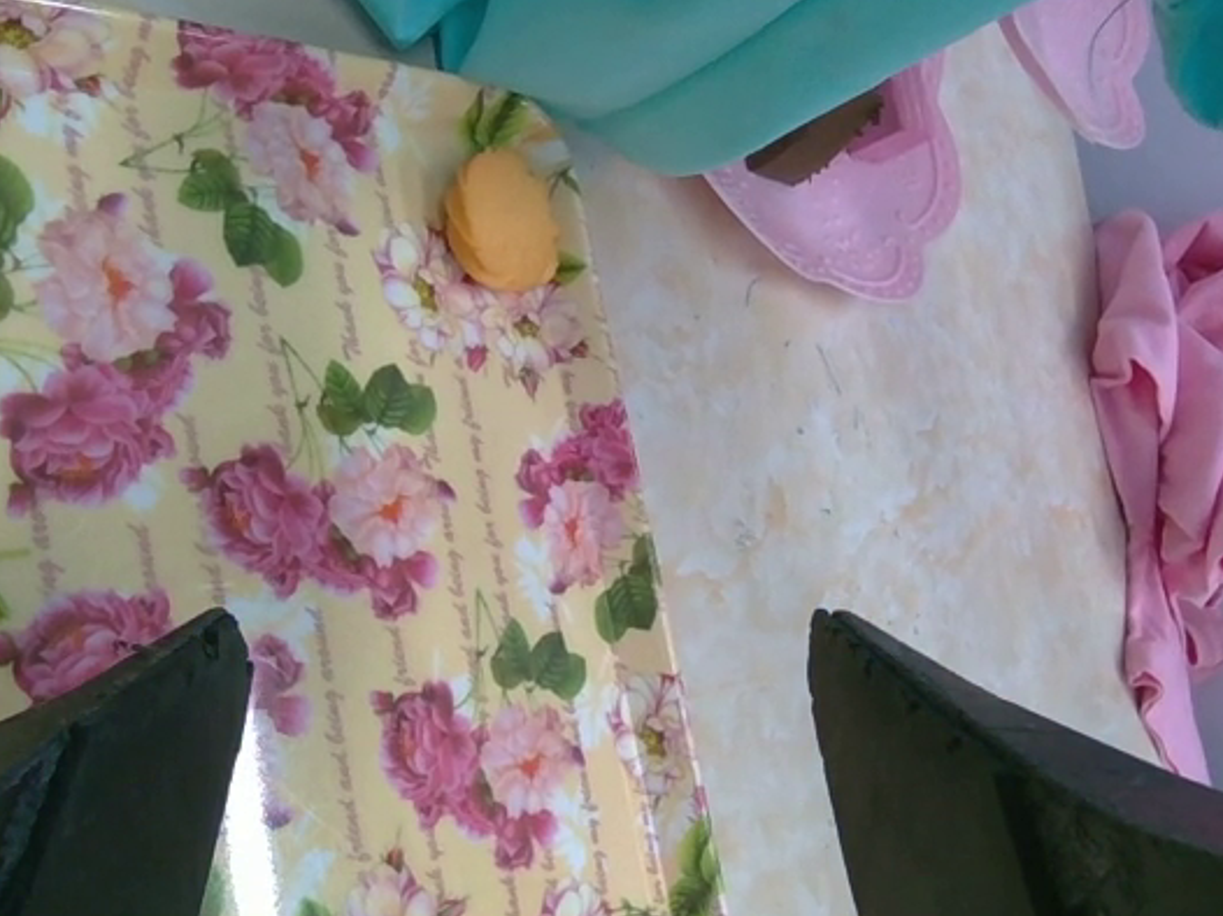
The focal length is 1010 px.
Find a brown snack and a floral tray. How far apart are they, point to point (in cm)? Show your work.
Brown snack: at (498, 196), depth ≈ 28.0 cm
Floral tray: at (149, 394), depth ≈ 22.1 cm
Difference in the image plane ≈ 9.7 cm
Depth difference = 28.0 - 22.1 = 5.9 cm
Straight-line distance = sqrt(difference in the image plane^2 + depth difference^2) = sqrt(9.7^2 + 5.9^2) = 11.4 cm
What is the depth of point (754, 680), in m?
0.355
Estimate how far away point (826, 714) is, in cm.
13.8
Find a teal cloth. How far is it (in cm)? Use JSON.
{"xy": [684, 45], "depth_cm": 21.0}
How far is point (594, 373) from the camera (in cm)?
30.7
